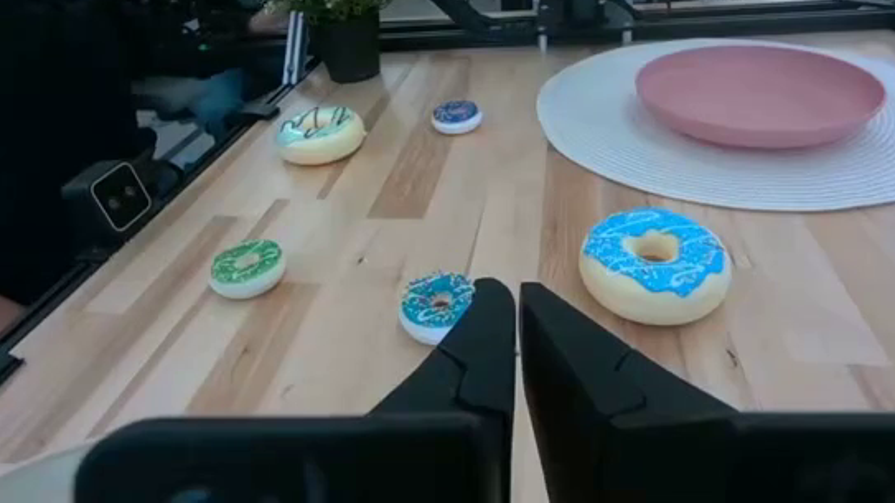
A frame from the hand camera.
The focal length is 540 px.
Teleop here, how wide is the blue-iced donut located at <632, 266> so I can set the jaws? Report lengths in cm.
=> approx. 7.8 cm
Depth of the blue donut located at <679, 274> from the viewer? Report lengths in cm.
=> approx. 28.3 cm
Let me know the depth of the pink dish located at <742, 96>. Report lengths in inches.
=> approx. 19.3 in
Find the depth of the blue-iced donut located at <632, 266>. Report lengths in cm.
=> approx. 29.0 cm
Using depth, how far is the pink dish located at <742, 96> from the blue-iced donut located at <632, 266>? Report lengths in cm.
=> approx. 29.4 cm
